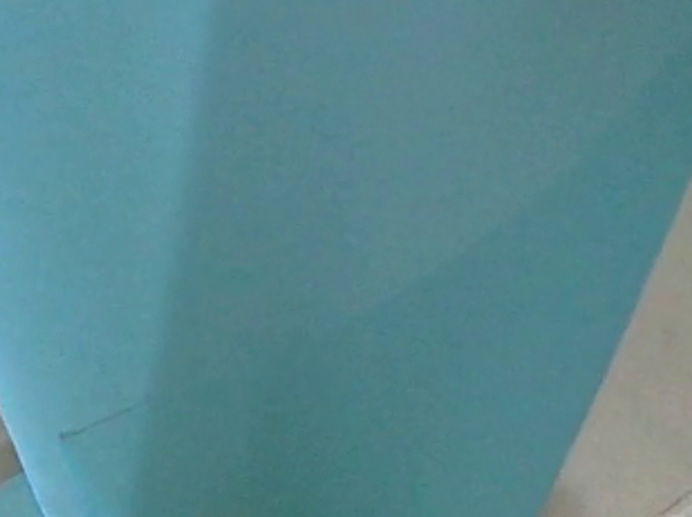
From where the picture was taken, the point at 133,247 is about 0.095 meters away.
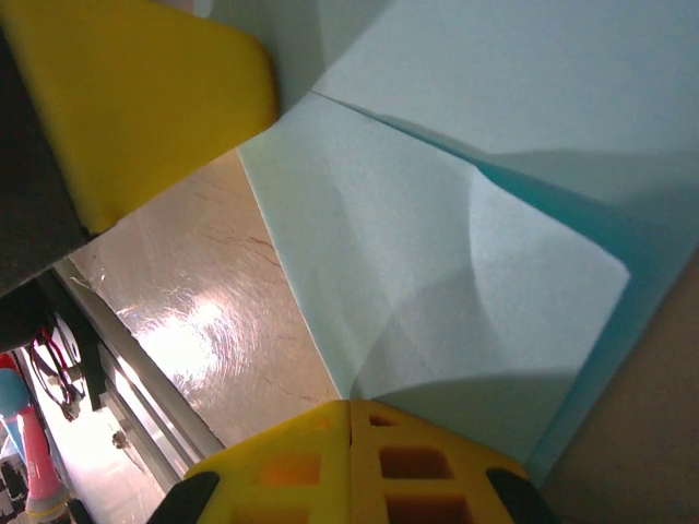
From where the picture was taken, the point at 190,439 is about 0.181 meters away.
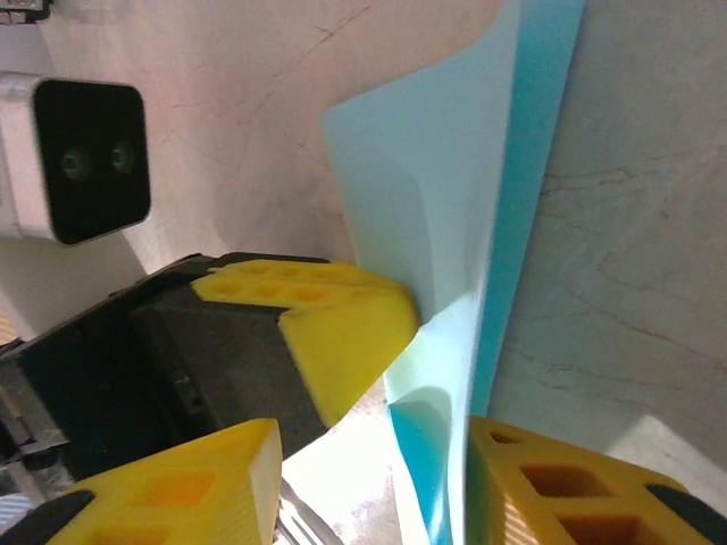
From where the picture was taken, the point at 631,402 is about 0.091 meters away.
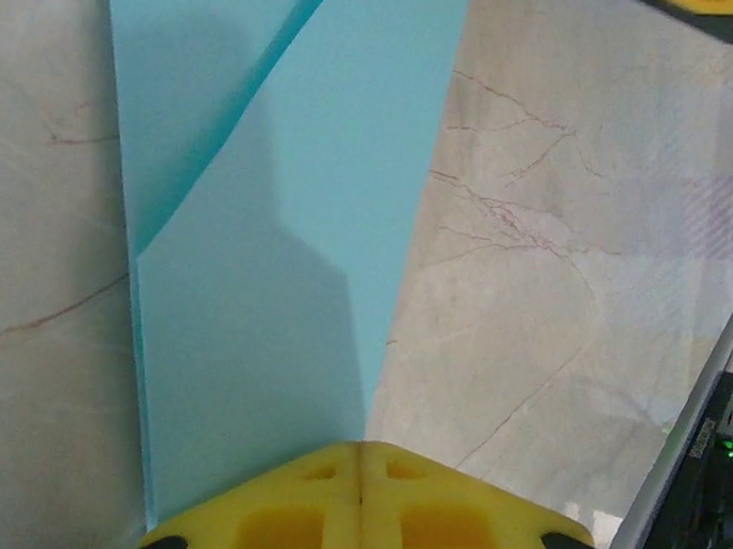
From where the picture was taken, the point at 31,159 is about 0.059 meters away.
